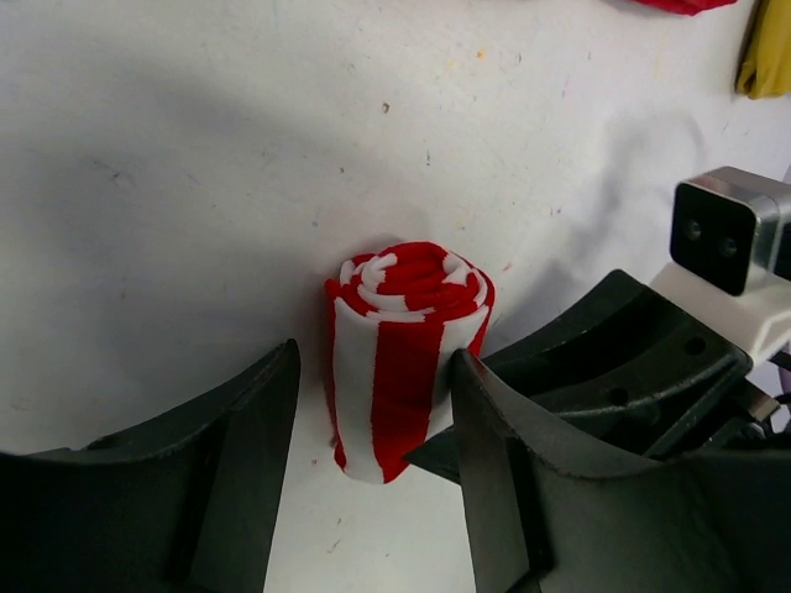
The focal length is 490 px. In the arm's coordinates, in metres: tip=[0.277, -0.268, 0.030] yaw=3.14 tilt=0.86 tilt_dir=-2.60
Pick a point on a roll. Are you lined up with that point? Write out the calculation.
Roll: pixel (402, 358)
Going straight down, the gripper lands at: (374, 357)
Gap right in the image ≈ 0.000 m
Gap up in the image ≈ 0.005 m
Image right, in the arm's axes = (cos(yaw), sin(yaw)) = (cos(3.14), sin(3.14)) = (-1.000, 0.002)
Image up, in the arm's axes = (-sin(yaw), cos(yaw)) = (-0.002, -1.000)
Move = gap right × image right + gap up × image up = 0.000 × (-1.000, 0.002) + 0.005 × (-0.002, -1.000) = (0.000, -0.005) m
Target = tip + move = (0.277, -0.268) + (0.000, -0.005) = (0.277, -0.273) m
Length of the move = √(0.000² + (-0.005)²) = 0.005 m
Lined up (within 0.02 m)? 0.005 < 0.02, so yes
